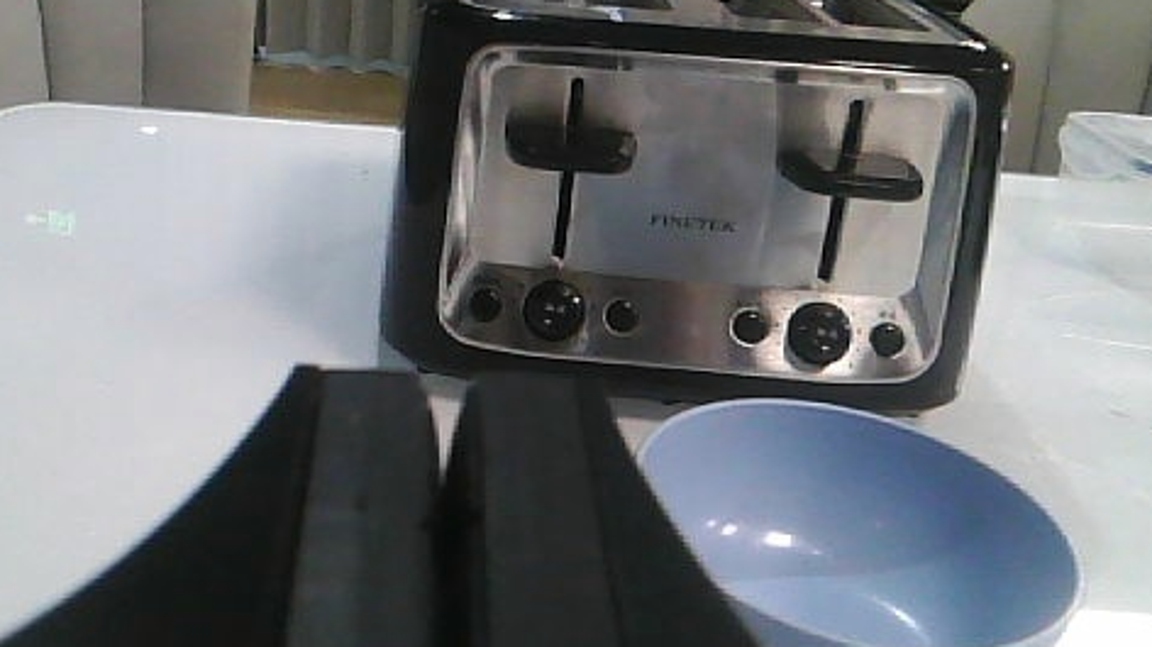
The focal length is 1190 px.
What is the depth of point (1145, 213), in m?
0.75
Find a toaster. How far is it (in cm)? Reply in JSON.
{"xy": [694, 179], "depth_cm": 50.2}
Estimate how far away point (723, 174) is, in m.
0.50
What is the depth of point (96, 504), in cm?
44.3
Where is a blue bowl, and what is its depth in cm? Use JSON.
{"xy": [904, 584], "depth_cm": 41.1}
